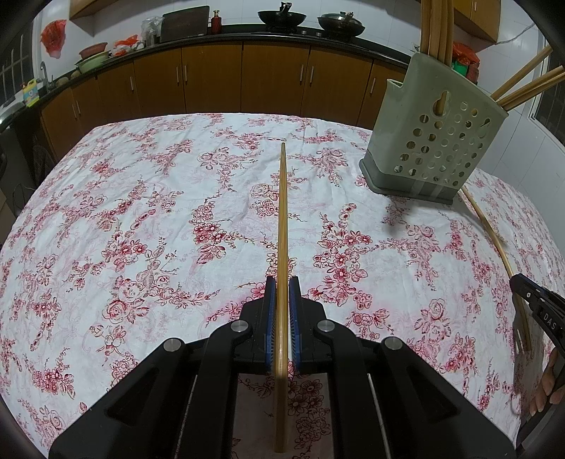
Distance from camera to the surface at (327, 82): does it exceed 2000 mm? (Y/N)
N
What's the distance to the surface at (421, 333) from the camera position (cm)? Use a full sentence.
In this image, the depth of the surface at (421, 333) is roughly 11.5 cm.
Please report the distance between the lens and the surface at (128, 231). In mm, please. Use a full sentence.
The distance from the camera to the surface at (128, 231) is 143 mm.
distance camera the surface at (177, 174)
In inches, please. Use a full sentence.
From the lens, the surface at (177, 174) is about 7.5 in away.
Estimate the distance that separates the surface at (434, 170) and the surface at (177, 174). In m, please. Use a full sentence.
The direct distance between the surface at (434, 170) and the surface at (177, 174) works out to 0.260 m.
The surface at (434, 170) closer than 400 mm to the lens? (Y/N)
Y
